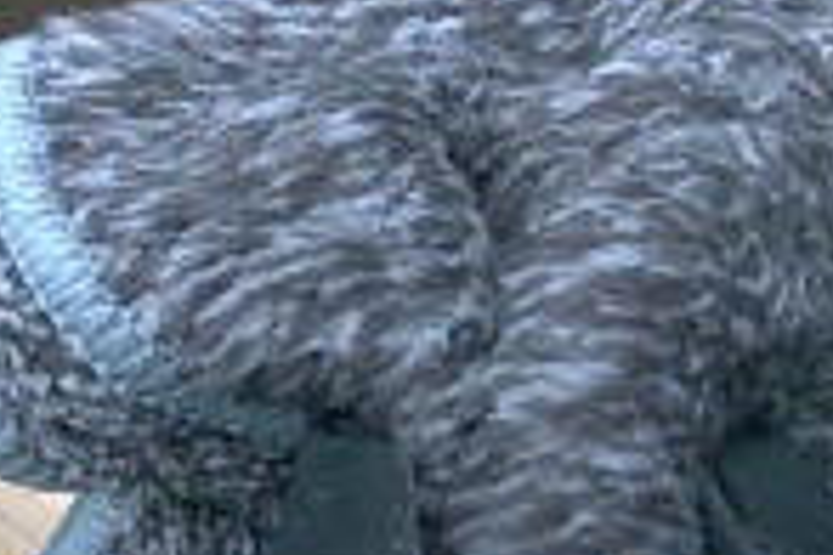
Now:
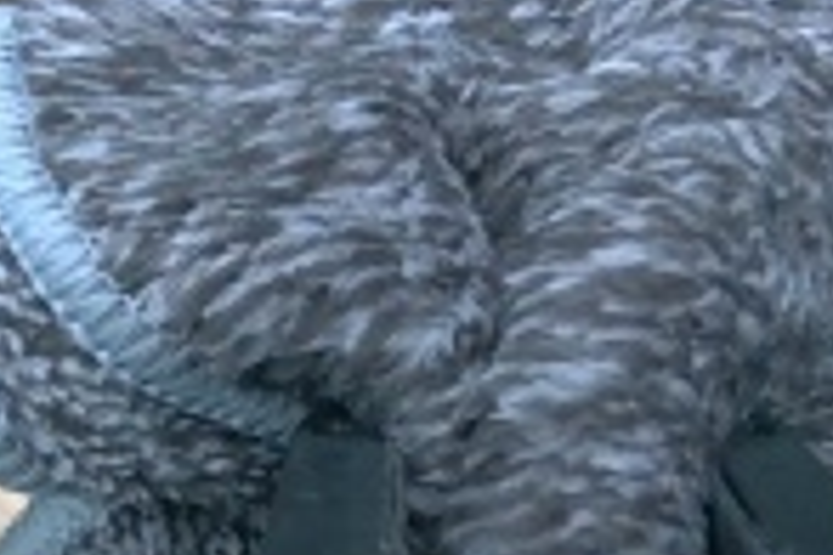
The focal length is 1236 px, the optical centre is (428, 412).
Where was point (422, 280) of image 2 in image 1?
moved
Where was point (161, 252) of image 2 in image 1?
moved
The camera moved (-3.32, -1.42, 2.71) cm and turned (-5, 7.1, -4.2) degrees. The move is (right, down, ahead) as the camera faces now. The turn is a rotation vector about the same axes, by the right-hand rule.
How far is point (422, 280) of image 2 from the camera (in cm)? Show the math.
Match in image 1: it moved, so can't triangulate
Estimated depth ≈ 9.0 cm
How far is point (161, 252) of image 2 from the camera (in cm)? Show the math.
Match in image 1: it moved, so can't triangulate
Estimated depth ≈ 8.8 cm
